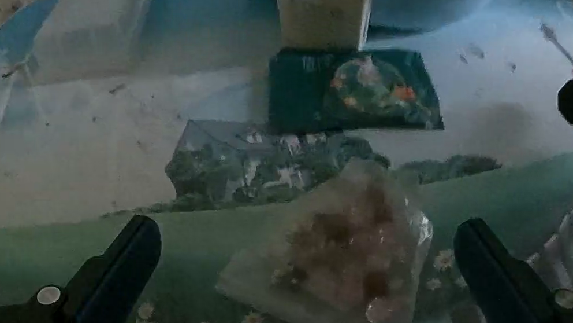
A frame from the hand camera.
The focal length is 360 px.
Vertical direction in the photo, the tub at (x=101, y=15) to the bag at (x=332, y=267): down.
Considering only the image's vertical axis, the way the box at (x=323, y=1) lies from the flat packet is up.
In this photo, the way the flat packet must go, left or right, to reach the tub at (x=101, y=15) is left.
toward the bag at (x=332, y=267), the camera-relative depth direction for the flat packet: closer
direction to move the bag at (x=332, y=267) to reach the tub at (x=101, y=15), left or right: left
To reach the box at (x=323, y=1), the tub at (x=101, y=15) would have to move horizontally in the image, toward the right.
